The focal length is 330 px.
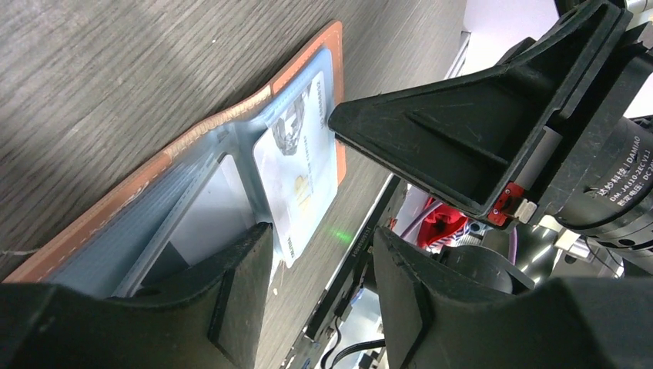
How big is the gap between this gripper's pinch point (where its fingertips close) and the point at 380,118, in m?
0.056

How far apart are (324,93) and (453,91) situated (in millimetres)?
58

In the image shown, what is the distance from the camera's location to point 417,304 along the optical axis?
0.238ft

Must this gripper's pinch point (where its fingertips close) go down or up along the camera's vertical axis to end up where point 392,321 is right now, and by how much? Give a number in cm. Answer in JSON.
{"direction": "down", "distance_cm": 2.3}

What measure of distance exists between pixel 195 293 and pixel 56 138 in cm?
4.6

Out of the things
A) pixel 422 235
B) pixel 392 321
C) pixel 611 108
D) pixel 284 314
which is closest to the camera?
pixel 392 321

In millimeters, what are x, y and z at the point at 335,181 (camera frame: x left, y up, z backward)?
(-6, 4, -205)

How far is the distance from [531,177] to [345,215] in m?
0.150

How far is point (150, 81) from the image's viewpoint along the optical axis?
8.6 centimetres

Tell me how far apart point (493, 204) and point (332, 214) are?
12.2cm

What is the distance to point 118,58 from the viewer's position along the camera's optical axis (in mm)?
77

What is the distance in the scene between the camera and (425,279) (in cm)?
8.1

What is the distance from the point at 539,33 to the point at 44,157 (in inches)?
18.02

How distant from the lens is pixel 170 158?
0.100 m

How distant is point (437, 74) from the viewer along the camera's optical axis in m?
0.360

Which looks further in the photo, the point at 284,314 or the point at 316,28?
the point at 284,314

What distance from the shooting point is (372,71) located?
8.18 inches

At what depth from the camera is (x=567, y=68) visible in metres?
0.135

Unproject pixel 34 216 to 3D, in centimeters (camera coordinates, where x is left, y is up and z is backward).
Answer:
(6.6, -0.7, -7.5)

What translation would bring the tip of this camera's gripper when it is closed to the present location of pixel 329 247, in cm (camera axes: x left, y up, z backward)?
(-0.5, -3.0, -11.6)

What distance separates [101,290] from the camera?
0.274ft

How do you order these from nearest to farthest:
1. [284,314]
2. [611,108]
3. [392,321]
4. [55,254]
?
[55,254] < [392,321] < [611,108] < [284,314]

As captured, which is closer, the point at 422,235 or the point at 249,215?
the point at 249,215

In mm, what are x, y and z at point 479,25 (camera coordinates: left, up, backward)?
(-187, 197, -403)

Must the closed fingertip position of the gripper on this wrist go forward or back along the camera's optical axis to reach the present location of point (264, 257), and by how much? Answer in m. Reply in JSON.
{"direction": "back", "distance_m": 0.024}

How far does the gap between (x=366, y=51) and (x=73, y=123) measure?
15.4cm

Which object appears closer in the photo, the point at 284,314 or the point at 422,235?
the point at 284,314
